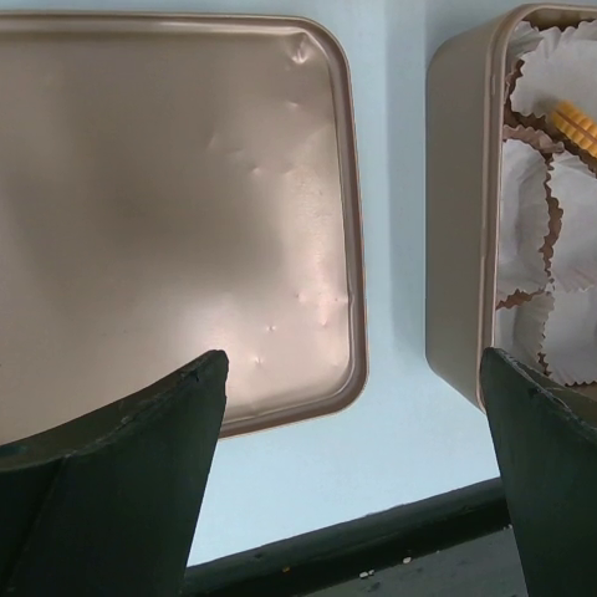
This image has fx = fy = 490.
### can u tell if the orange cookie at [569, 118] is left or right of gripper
right

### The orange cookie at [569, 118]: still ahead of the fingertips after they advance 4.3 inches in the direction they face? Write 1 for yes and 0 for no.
1

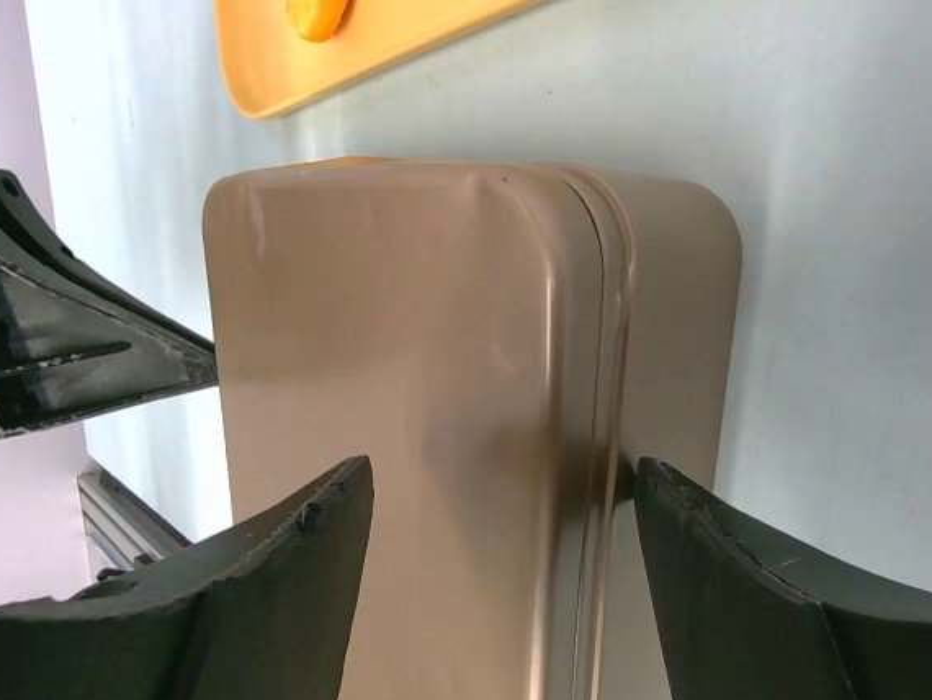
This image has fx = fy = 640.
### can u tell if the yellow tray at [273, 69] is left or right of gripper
left

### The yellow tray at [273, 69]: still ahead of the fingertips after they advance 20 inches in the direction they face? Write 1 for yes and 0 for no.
0

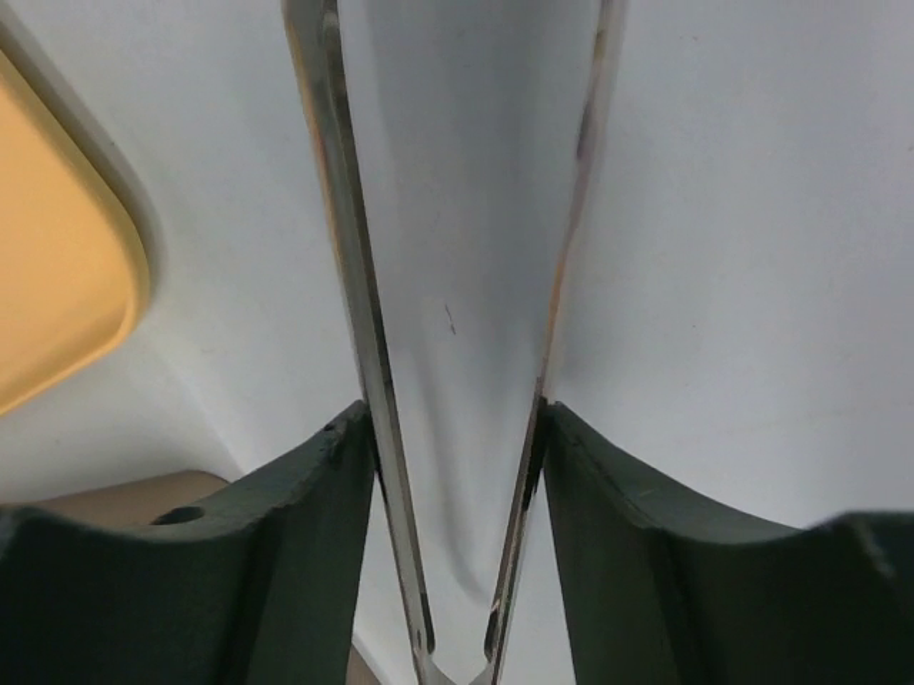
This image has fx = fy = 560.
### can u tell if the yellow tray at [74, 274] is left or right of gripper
left

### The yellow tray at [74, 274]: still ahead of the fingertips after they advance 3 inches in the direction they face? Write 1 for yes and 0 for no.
0

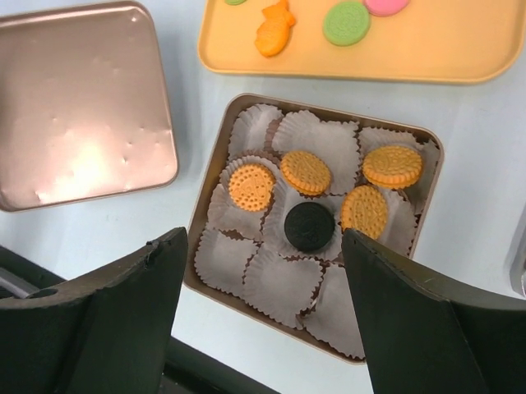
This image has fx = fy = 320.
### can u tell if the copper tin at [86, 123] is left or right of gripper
left

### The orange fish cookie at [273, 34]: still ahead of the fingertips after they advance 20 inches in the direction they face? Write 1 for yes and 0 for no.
0

